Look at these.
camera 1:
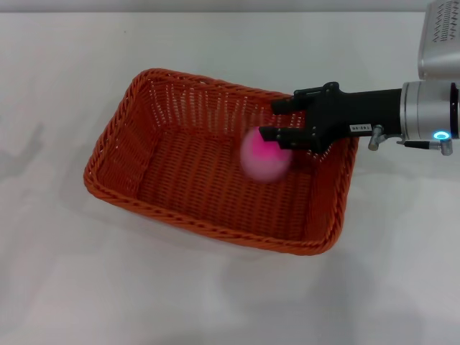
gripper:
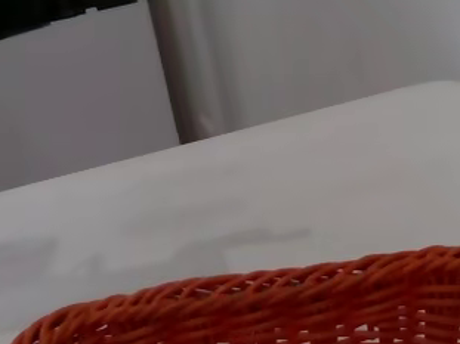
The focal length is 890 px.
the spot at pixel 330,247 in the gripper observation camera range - 606 millimetres.
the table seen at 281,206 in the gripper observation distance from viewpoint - 680 millimetres.
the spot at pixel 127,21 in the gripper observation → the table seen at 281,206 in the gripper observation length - 1030 millimetres.
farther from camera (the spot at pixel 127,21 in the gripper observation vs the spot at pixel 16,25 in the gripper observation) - The spot at pixel 127,21 in the gripper observation.
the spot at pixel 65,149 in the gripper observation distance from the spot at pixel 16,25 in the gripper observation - 1255 millimetres.
